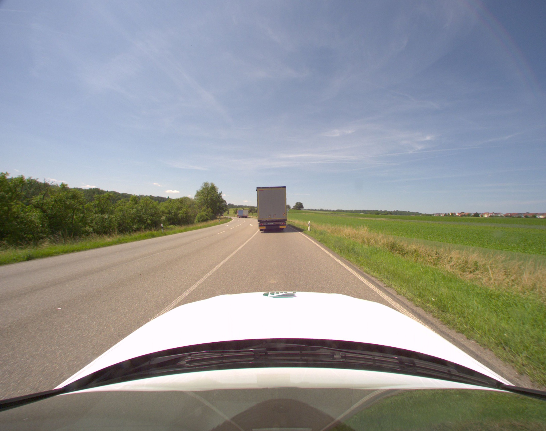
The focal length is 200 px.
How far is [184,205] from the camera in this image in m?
42.4

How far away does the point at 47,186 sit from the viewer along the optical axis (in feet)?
52.2

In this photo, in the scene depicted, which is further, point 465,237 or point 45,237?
point 465,237

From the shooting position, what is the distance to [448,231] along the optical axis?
40.0 meters

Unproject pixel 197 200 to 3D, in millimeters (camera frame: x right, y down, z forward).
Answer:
(-29884, -5142, 76862)

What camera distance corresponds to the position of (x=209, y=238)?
14255 mm

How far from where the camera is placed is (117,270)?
5847 mm

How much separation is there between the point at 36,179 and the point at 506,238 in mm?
49267

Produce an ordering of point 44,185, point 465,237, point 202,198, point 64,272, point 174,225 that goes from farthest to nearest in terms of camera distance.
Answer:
point 202,198
point 174,225
point 465,237
point 44,185
point 64,272

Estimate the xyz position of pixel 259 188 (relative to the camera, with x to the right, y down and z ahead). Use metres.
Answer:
(-1.44, -2.15, 17.21)

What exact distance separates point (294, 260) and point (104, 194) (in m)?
23.2

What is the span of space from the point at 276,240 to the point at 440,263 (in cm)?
812

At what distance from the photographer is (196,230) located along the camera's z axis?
24.3m

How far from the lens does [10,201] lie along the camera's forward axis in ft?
45.3

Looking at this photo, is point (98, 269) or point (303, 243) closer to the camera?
point (98, 269)

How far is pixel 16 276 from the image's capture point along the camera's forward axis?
556 cm

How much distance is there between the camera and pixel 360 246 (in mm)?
8747

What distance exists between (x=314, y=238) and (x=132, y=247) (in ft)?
33.2

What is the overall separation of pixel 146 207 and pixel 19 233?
443 inches

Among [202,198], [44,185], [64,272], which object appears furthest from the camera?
[202,198]

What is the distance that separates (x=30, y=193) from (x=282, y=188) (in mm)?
19701

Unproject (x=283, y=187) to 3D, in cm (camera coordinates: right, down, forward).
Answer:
(59, -222, 1728)

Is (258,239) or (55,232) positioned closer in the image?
(258,239)
